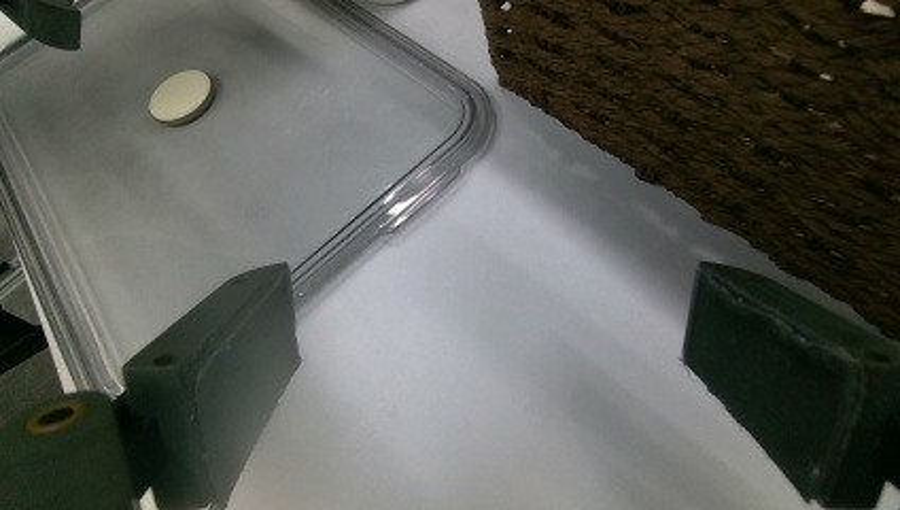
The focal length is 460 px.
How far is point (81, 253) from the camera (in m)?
0.21
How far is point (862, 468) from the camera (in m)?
0.06
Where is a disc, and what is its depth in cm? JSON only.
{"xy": [181, 96], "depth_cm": 24.3}
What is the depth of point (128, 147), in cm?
24.1
